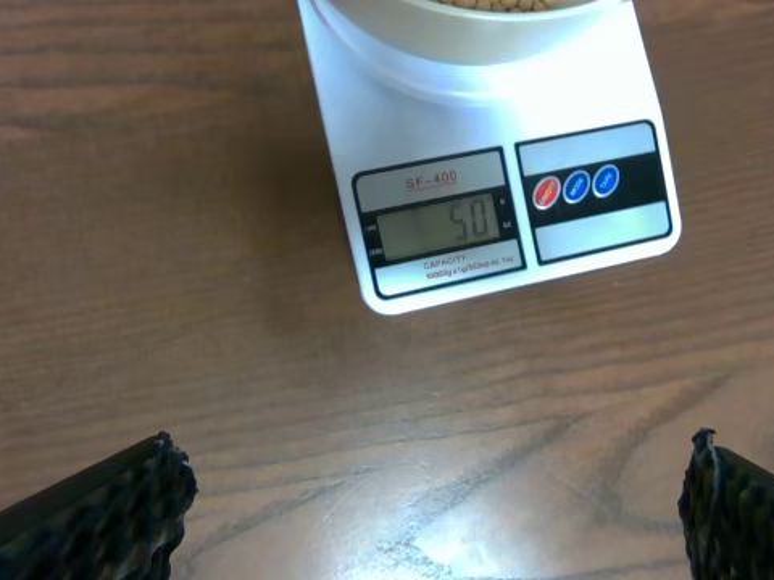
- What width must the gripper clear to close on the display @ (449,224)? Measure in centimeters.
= 2.0
